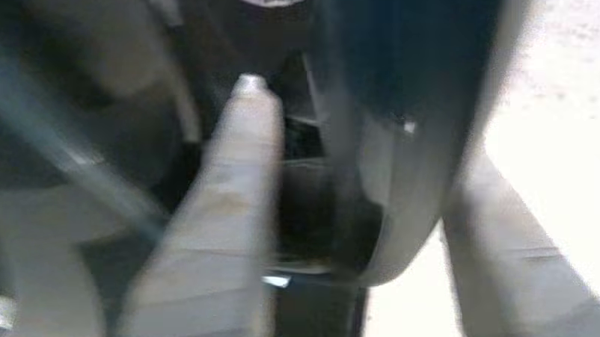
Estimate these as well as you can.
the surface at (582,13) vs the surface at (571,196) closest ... The surface at (571,196)
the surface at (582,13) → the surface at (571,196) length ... 11.0 cm
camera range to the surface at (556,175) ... 21.9 cm
